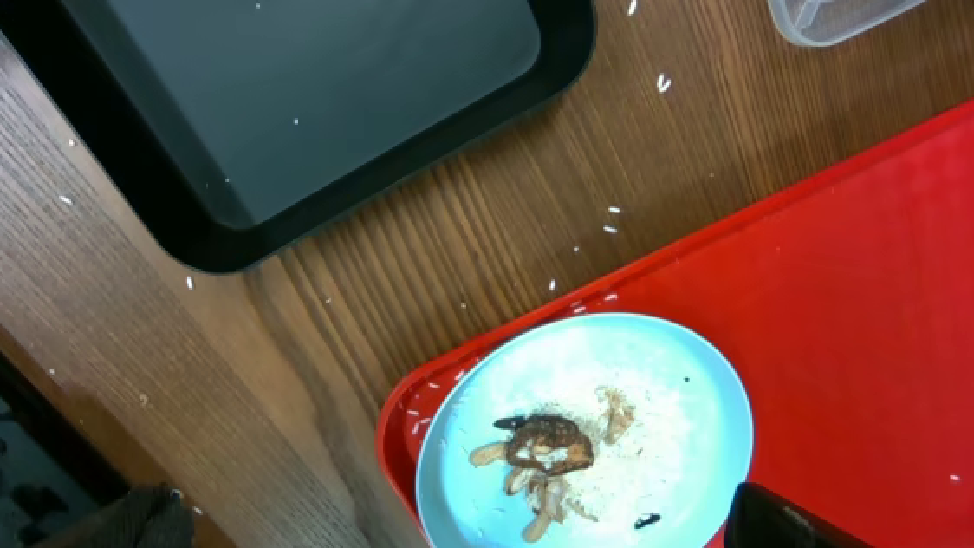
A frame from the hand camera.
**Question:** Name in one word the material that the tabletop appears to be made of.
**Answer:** Wood

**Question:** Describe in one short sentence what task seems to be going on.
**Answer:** Food scraps and scattered bits seem to be getting cleared from a table.

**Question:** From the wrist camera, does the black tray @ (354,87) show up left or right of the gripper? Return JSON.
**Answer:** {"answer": "left"}

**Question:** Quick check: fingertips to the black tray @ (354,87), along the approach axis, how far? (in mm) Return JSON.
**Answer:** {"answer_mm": 189}

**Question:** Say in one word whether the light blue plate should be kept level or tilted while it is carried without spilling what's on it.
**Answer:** Level

